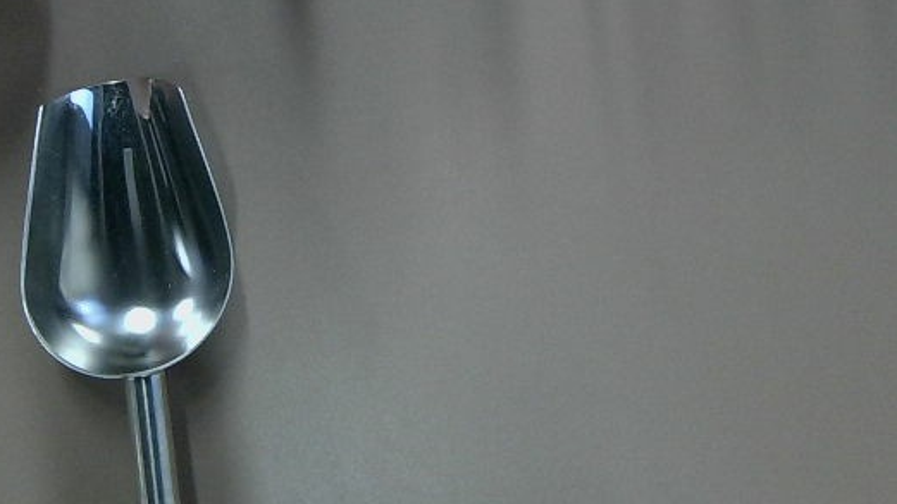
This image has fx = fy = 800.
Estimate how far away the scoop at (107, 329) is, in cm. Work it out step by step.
Physical size ≈ 8.0 cm
Endpoints: (30, 324), (205, 336)
Size in the image = √((205 − 30)² + (336 − 324)²) = 175 px
Depth = focal length × physical size / size in the image = 800 × 8.0 / 175 = 36.6 cm
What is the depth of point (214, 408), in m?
0.408
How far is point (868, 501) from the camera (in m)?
0.424
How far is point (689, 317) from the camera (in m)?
0.423
